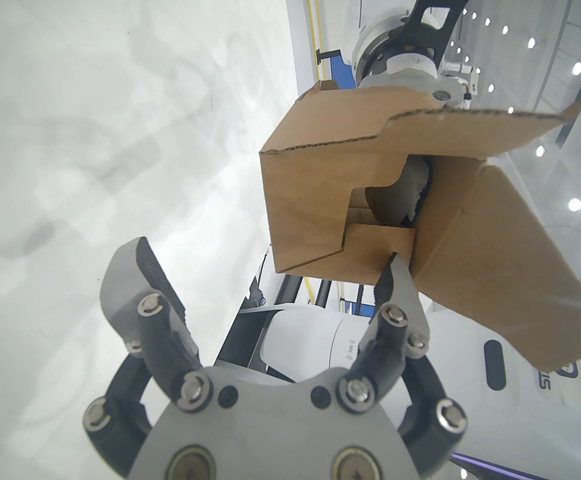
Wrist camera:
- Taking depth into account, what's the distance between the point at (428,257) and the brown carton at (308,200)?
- ~6.3 centimetres
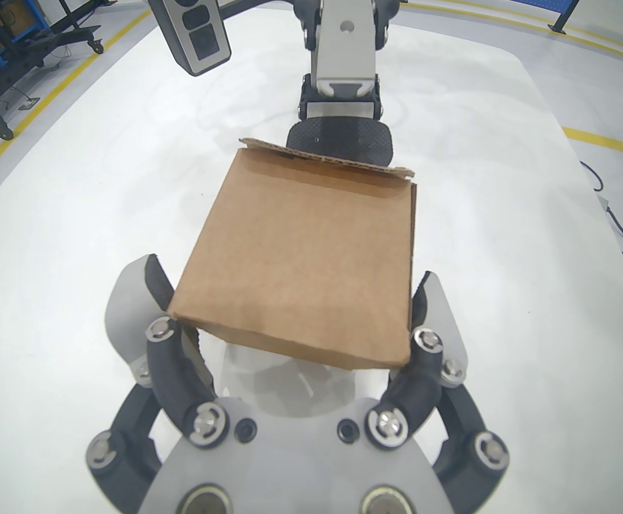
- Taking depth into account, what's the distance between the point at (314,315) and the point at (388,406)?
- ~3.3 centimetres
